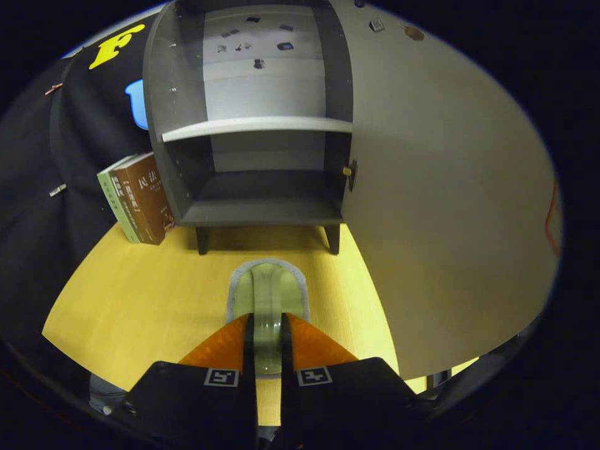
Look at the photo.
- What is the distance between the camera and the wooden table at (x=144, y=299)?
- Approximately 332 millimeters.
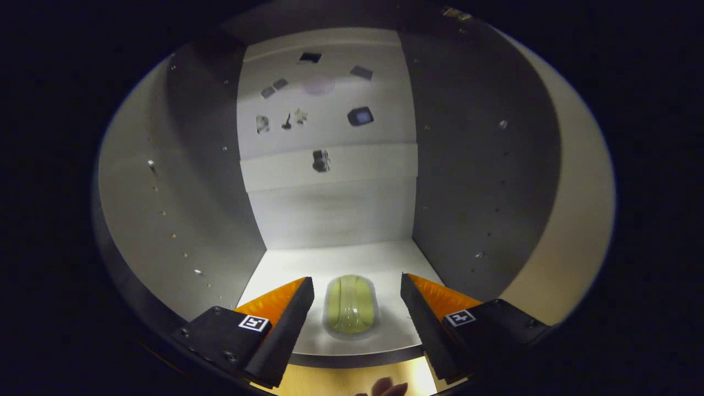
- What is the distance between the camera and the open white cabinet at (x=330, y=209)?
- Approximately 353 millimeters.
